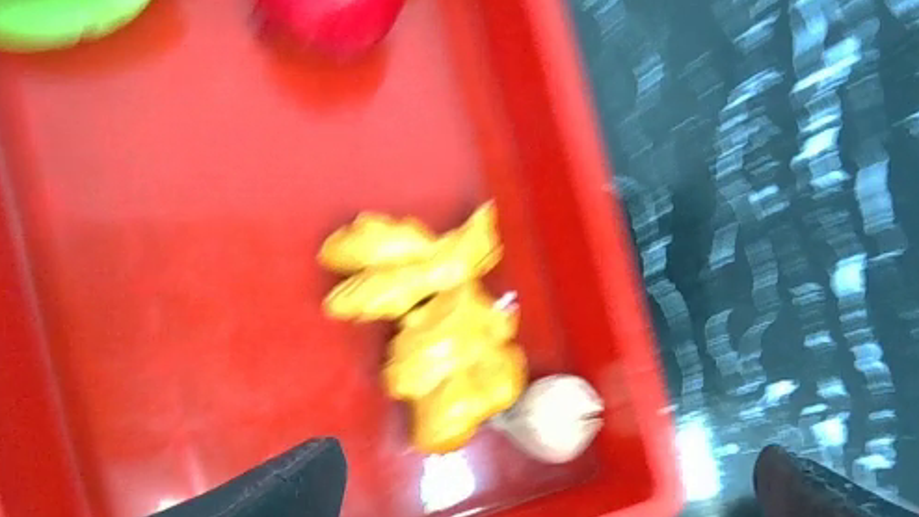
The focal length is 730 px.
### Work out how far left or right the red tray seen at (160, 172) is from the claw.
200 millimetres left

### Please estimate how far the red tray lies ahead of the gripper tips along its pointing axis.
224 millimetres

